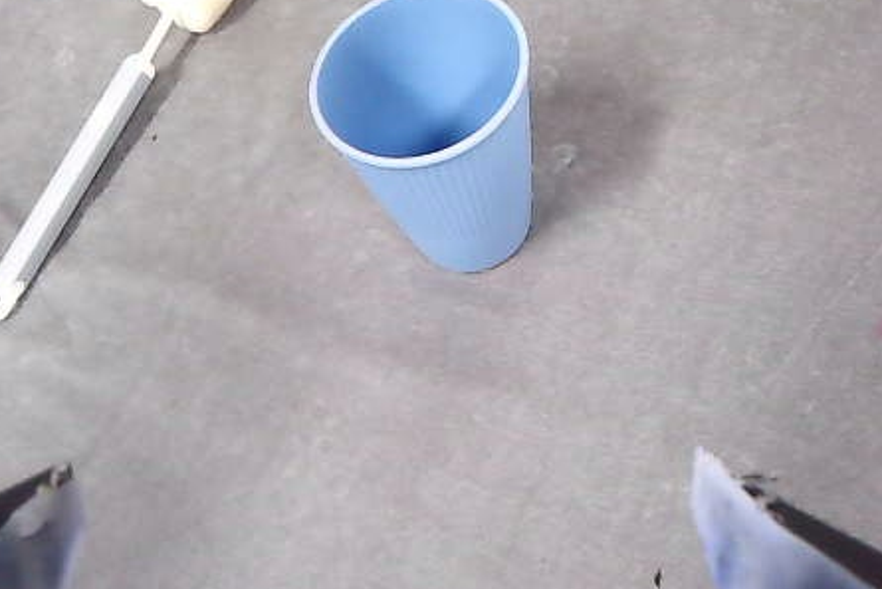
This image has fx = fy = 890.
In the wrist cam, what up/down offset separates the end effector's pointing axis from the cup?
=> 3.2 cm up
What's the left-right separation from the fingertips to the handle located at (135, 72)?
=> 14.2 cm left
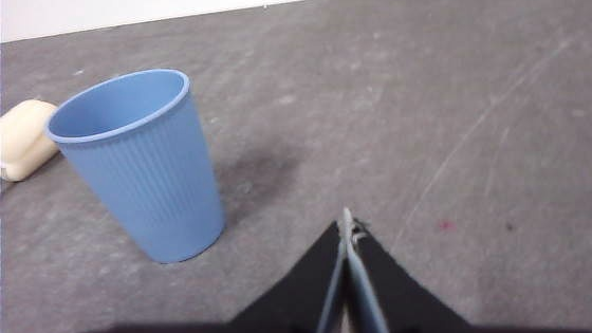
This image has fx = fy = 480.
What's the left-right separation from the fingertips to the cup?
=> 11.3 cm left
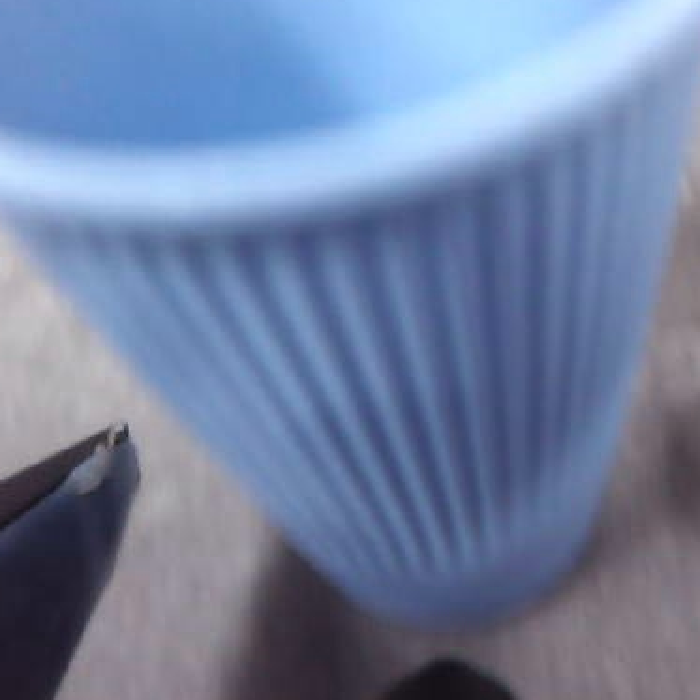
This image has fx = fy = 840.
What's the left-right separation from the fingertips to the cup?
=> 1.4 cm left
